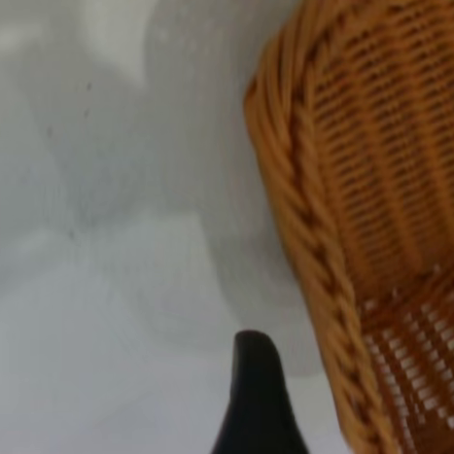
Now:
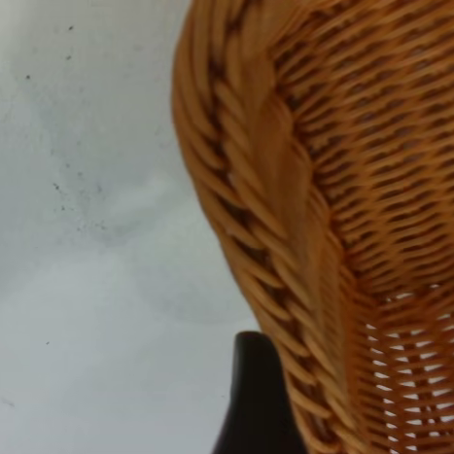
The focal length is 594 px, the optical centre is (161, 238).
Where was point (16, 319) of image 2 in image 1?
[79, 371]
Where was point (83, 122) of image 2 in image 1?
[150, 184]
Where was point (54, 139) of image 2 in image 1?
[126, 200]
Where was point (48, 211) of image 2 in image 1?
[115, 265]
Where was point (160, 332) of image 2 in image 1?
[208, 374]
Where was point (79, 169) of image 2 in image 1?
[145, 226]
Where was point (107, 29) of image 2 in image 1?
[175, 106]
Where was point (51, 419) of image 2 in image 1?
out of view
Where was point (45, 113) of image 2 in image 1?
[119, 177]
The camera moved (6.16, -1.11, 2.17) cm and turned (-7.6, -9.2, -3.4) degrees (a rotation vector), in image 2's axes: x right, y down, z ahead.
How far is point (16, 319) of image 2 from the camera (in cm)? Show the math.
Match in image 1: (79, 371)
Lens distortion: small
Corrected for the turn = (79, 371) rotated by (7.6, 9.2, 3.4) degrees = (170, 287)
Shift in x = 170 - 16 = 154 px
Pixels from centre = 170 - 161 = 9 px
Depth = (focal length × move right - pixels from centre × move ahead) / shift = (594 × 6.16 - 9 × 2.17) / 154 = (3659.04 - 19.53) / 154 = 3639.51 / 154 = 23.6 cm
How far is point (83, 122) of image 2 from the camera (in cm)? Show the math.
Match in image 1: (150, 184)
Lens distortion: small
Corrected for the turn = (150, 184) rotated by (7.6, 9.2, 3.4) degrees = (253, 104)
Shift in x = 253 - 83 = 170 px
Pixels from centre = 253 - 161 = 92 px
Depth = (focal length × move right - pixels from centre × move ahead) / shift = (594 × 6.16 - 92 × 2.17) / 170 = (3659.04 - 199.64) / 170 = 3459.4 / 170 = 20.3 cm
